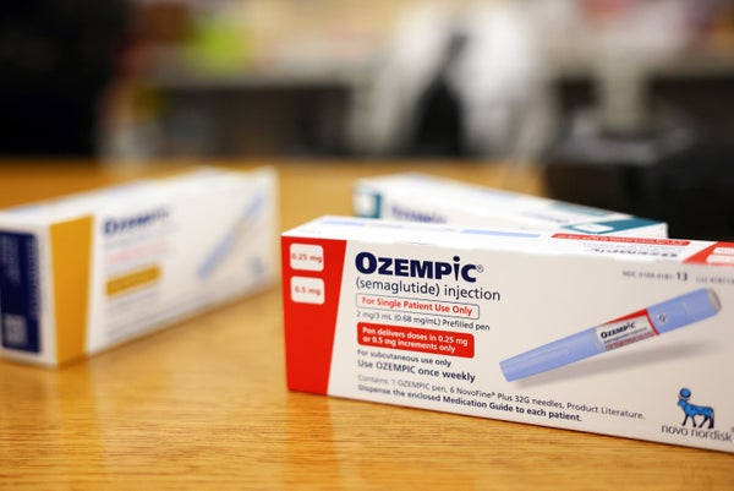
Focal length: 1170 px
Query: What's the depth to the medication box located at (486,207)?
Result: Approximately 0.604m.
